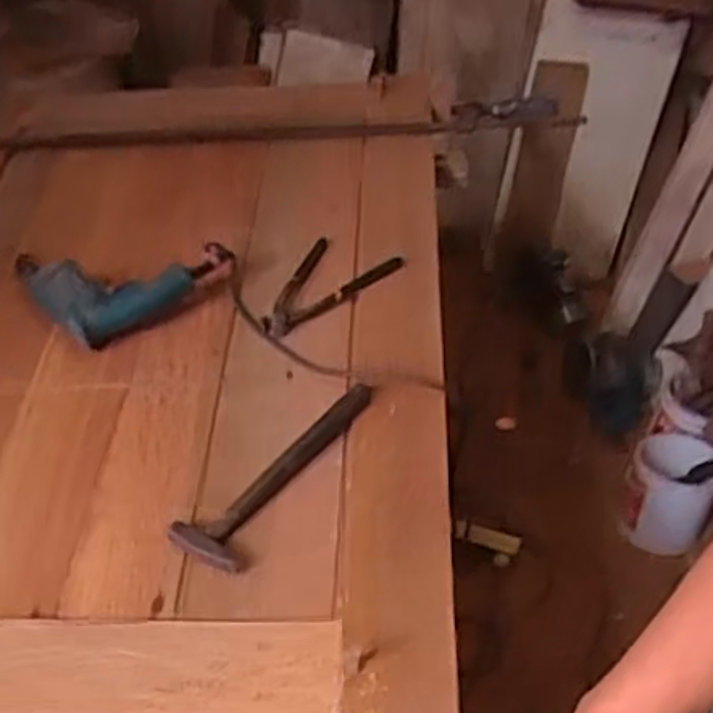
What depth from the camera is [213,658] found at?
800mm

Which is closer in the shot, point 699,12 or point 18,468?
point 18,468

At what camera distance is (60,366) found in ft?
3.77

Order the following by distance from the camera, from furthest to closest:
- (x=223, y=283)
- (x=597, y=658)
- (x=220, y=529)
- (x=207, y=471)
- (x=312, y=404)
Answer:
1. (x=597, y=658)
2. (x=223, y=283)
3. (x=312, y=404)
4. (x=207, y=471)
5. (x=220, y=529)

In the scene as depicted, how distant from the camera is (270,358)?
1146 mm

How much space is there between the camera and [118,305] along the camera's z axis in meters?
1.16

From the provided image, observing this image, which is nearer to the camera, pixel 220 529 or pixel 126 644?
pixel 126 644

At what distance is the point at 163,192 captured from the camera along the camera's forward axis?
1.49 metres

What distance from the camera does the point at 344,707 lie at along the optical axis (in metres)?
0.76

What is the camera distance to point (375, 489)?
3.207 ft

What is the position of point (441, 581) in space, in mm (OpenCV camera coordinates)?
(83, 224, 881)

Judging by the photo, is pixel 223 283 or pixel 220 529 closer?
pixel 220 529

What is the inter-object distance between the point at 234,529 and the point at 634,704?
45.4 centimetres

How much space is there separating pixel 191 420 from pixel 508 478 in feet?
3.74

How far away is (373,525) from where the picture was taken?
3.085ft

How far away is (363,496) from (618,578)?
1.05 metres

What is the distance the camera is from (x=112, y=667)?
31.37 inches

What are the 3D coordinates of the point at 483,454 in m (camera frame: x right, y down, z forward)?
(0.290, 0.235, 2.127)

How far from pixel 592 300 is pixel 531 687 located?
111.6 centimetres

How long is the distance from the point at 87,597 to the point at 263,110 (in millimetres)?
1052

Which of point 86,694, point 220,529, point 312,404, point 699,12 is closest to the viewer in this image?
point 86,694

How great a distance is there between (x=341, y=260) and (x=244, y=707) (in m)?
0.67

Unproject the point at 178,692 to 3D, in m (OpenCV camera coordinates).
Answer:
(-0.162, 0.304, 0.777)
